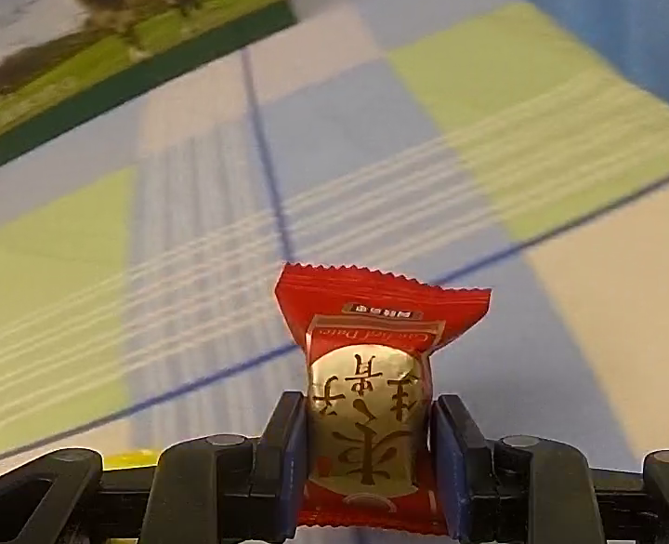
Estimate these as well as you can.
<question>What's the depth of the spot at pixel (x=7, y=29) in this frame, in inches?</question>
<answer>15.6 inches</answer>
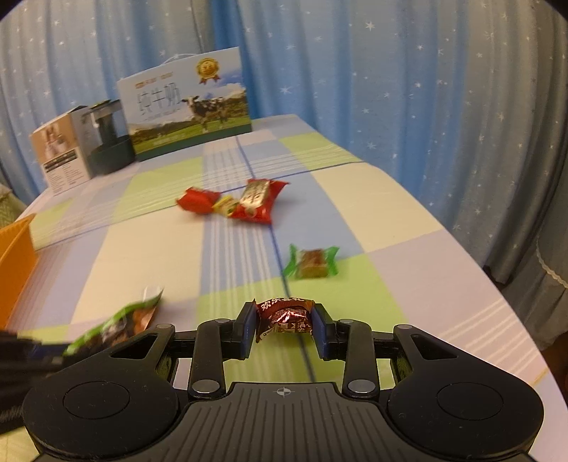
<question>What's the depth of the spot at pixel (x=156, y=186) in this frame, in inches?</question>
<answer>15.5 inches</answer>
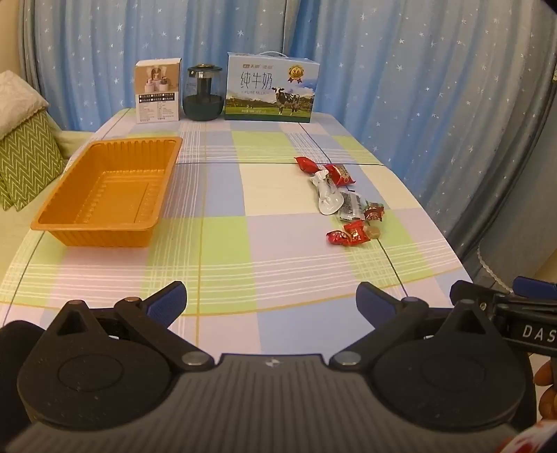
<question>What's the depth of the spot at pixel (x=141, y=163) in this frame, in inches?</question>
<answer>19.0 inches</answer>
